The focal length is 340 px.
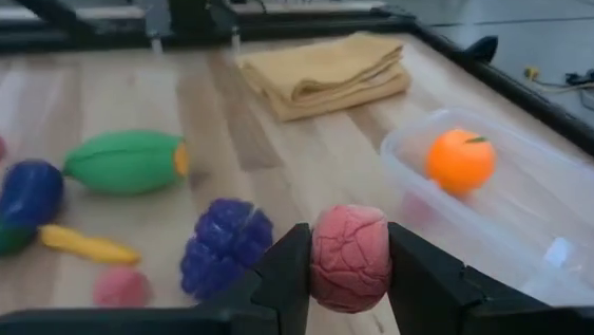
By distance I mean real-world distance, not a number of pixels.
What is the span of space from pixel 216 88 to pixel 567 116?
1.329ft

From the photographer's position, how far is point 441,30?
10.360 feet

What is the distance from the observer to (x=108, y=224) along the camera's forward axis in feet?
0.829

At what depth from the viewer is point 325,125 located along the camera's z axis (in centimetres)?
36.7

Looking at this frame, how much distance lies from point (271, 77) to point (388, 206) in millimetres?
182

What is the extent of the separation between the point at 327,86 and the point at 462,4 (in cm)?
432.3

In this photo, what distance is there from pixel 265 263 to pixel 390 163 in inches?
7.24

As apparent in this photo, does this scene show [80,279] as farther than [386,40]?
No

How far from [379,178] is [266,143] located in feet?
0.371

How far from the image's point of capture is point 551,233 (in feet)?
0.873

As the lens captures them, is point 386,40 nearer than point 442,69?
Yes

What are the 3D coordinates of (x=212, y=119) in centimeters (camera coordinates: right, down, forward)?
(-8.7, -4.9, 36.2)

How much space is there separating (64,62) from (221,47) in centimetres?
19.6

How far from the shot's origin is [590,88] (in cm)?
245.0

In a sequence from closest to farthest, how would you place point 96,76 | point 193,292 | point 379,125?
1. point 193,292
2. point 379,125
3. point 96,76

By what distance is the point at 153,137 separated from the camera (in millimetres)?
261

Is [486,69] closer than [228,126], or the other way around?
[228,126]

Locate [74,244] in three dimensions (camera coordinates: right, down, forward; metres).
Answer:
(-0.147, 0.051, 0.231)

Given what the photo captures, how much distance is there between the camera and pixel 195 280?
0.656ft

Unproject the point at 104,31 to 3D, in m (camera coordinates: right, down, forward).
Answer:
(-0.252, -0.179, 0.466)

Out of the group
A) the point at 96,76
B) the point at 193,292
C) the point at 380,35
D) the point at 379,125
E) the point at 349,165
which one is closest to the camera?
the point at 193,292

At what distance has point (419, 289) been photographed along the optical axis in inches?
2.90

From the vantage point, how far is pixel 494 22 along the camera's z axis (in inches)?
135.58
